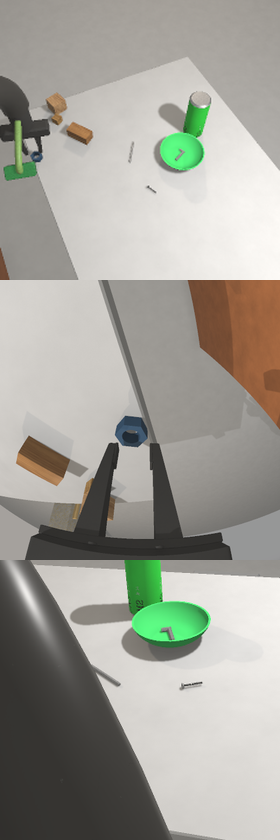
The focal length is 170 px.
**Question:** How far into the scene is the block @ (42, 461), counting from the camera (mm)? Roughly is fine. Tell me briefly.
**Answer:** Roughly 169 millimeters.

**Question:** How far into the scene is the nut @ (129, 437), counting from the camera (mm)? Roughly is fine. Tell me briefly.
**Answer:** Roughly 162 millimeters.

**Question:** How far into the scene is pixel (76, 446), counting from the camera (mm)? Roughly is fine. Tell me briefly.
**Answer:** Roughly 181 millimeters.

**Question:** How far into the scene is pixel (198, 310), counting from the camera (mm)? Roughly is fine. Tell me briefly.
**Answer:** Roughly 656 millimeters.

